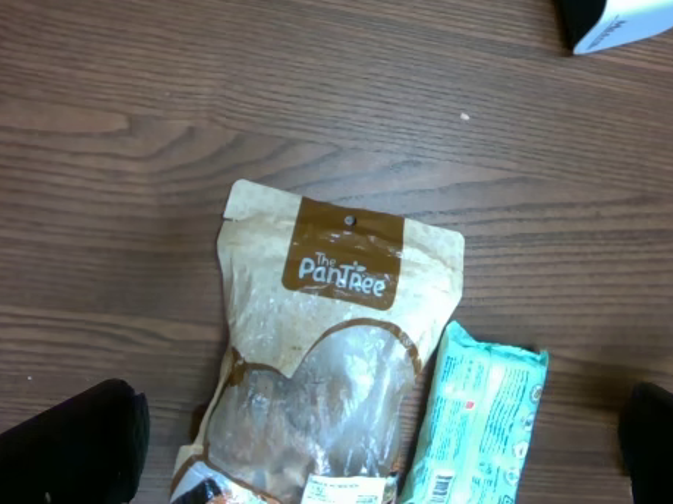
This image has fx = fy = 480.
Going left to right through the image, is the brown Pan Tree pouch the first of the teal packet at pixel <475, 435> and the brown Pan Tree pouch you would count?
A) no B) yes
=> B
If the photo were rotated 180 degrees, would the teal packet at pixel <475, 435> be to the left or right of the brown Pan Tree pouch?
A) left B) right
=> A
